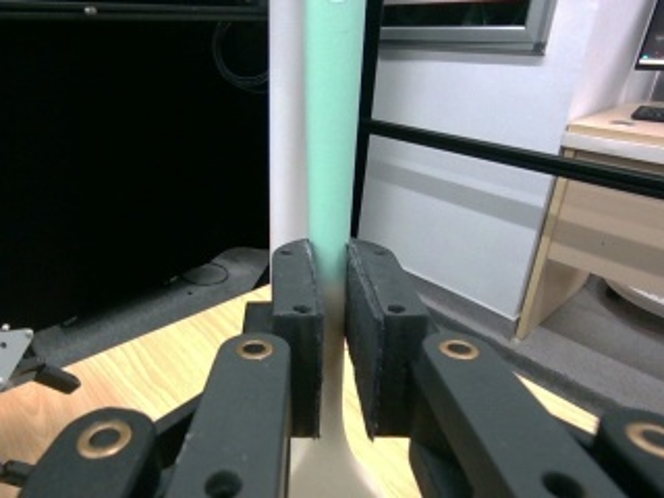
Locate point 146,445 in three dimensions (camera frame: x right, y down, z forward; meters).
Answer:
(-0.022, 0.024, 0.052)

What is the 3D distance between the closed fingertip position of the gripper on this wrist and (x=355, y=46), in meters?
0.053

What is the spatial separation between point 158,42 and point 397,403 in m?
1.468

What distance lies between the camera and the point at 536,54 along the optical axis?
4.286 feet

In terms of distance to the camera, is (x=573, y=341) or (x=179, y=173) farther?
(x=573, y=341)

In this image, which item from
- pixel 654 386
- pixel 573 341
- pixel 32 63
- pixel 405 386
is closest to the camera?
pixel 405 386

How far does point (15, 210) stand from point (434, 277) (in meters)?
1.444

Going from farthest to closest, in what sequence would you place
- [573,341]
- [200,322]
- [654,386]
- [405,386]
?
[573,341], [654,386], [200,322], [405,386]

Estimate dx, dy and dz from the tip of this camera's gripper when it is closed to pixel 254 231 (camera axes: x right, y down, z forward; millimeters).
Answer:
(-325, -80, 1749)

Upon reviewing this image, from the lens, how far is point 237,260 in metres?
1.927

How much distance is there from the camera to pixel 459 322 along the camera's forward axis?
1697mm

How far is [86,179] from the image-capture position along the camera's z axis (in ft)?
4.234

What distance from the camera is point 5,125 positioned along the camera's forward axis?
3.567 ft

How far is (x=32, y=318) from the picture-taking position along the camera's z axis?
1328 mm

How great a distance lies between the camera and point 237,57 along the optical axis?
58.45 inches

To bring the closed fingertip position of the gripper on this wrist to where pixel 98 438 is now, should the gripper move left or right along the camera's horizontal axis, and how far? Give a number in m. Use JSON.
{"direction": "left", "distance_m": 0.027}

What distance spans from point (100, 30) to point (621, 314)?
2017mm

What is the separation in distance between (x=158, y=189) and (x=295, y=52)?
1.434 meters

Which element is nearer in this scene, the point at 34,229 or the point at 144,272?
the point at 34,229

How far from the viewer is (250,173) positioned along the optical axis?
5.669 feet

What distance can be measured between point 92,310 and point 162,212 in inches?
16.20

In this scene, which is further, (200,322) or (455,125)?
(455,125)

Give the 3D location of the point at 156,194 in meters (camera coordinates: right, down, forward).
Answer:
(-0.594, -0.186, 1.477)

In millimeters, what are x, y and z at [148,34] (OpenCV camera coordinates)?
(-536, -627, 1264)

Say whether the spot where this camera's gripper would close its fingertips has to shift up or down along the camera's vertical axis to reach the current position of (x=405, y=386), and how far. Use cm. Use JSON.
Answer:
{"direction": "down", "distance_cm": 1.8}

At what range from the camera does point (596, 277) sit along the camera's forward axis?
202.4 cm

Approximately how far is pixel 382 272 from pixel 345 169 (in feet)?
0.072
